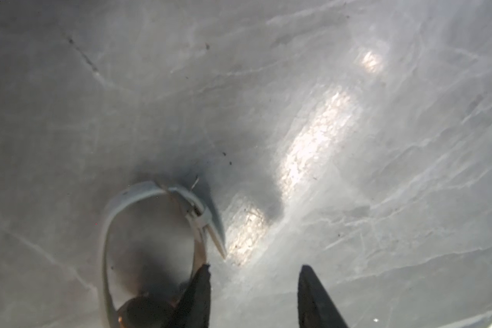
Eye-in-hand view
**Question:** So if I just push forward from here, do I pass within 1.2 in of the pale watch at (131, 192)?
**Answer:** nope

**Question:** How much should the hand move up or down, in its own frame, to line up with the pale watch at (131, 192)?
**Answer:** The TCP, moving up or down in the gripper frame to center on the pale watch at (131, 192), needs to go 2.3 cm up.

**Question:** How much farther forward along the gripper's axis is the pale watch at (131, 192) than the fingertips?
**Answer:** Counting only the direction the gripper points, the pale watch at (131, 192) is ahead of the jaw tips by 1.9 cm.

